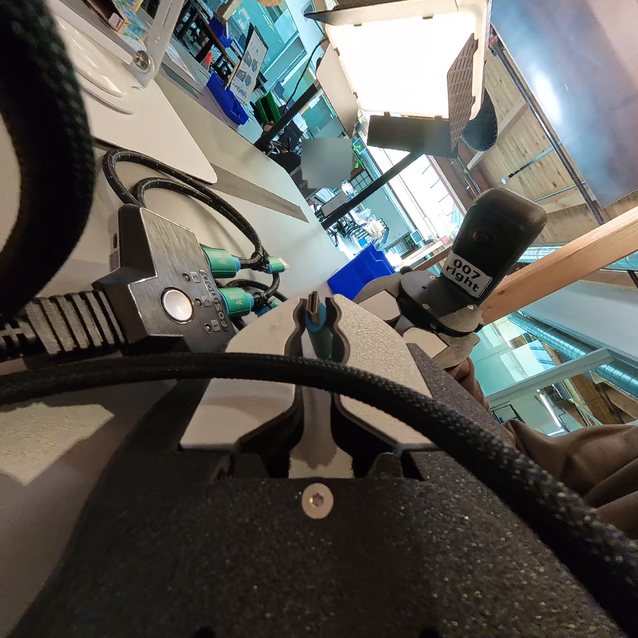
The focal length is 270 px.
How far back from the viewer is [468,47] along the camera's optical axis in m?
0.390

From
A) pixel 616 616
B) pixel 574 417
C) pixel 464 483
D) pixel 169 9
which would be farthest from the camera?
pixel 574 417

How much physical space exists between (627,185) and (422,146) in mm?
1859

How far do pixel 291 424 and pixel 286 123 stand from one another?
0.761m

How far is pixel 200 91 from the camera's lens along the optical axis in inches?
71.96

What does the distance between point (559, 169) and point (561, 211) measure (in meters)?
0.658

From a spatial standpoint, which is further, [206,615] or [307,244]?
[307,244]

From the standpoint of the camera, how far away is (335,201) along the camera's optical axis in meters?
3.031

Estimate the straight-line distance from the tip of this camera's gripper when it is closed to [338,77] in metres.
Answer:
0.630

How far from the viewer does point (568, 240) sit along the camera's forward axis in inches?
154.43

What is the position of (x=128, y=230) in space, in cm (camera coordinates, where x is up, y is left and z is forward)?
(3.6, 7.7, 10.9)

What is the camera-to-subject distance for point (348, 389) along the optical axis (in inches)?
2.63

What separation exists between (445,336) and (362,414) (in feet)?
0.516

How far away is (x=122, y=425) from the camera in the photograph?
112 millimetres

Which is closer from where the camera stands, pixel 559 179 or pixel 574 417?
pixel 559 179

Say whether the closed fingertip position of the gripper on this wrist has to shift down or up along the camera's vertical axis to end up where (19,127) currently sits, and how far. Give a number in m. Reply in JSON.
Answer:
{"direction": "up", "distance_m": 0.017}

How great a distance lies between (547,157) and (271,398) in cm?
505.5

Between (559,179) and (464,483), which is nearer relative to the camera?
(464,483)

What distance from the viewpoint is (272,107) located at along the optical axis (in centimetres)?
341.3

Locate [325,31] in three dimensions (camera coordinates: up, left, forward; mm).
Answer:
(526, -12, 490)

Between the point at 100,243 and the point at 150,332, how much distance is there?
0.096m

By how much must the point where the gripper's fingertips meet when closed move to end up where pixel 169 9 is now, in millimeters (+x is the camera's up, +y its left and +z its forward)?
(281, 140, 107)

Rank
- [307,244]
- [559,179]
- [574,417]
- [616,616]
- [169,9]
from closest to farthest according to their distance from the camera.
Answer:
[616,616] < [169,9] < [307,244] < [559,179] < [574,417]

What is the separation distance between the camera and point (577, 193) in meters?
3.008

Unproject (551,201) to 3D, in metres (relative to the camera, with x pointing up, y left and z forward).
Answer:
(1.554, -3.075, 3.541)

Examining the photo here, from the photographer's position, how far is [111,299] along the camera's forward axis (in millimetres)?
92

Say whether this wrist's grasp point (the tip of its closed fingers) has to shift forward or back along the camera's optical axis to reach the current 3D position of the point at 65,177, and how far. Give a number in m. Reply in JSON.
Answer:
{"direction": "back", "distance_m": 0.102}
